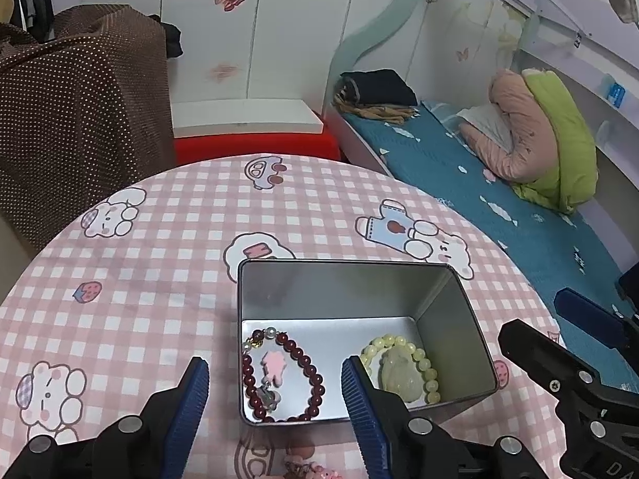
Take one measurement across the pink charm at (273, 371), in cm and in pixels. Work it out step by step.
Physical span ≈ 2.3 cm
Edges: (273, 351), (273, 385)
Apparent span = 385 - 351 = 34 px
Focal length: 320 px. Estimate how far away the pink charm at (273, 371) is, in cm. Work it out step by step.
Distance = focal length · physical span / apparent span = 320 · 2.3 / 34 = 21.6 cm
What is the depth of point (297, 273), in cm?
19.4
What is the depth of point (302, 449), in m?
0.182
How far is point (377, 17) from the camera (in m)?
1.046
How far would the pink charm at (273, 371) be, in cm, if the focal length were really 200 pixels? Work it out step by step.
Distance = focal length · physical span / apparent span = 200 · 2.3 / 34 = 13.5 cm
